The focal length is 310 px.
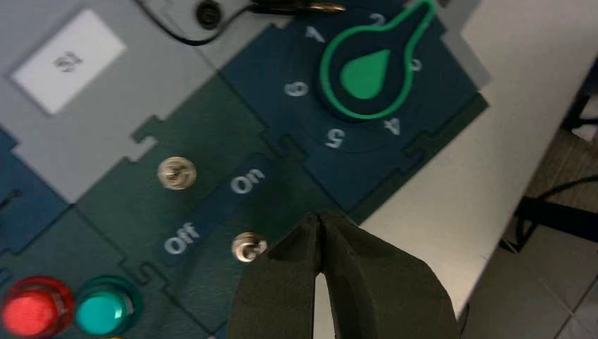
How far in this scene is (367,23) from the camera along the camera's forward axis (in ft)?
0.512

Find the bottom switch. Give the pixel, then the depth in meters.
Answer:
(249, 246), 0.163 meters

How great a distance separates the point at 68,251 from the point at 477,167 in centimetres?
29.7

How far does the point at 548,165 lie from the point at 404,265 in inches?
55.50

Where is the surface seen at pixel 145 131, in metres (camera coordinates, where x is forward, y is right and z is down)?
(0.152, -0.076, -0.020)

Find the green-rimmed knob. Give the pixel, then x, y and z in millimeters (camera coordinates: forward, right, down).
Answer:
(370, 63), at (138, 33, -48)

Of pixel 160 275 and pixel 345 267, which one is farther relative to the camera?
pixel 160 275

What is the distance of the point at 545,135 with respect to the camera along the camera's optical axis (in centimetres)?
26.6

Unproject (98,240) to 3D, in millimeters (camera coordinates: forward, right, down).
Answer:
(156, -103, 36)

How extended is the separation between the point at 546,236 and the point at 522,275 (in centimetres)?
6.9

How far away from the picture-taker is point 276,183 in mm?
161

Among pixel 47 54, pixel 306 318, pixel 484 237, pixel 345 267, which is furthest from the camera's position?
pixel 484 237

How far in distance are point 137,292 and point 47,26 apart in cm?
13.8

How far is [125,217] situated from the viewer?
156mm

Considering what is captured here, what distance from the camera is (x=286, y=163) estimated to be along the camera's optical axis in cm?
16.1

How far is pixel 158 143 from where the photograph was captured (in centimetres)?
15.3

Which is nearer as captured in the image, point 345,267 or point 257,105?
point 345,267

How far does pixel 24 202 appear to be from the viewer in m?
0.150

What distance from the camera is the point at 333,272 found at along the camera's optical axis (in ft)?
0.374
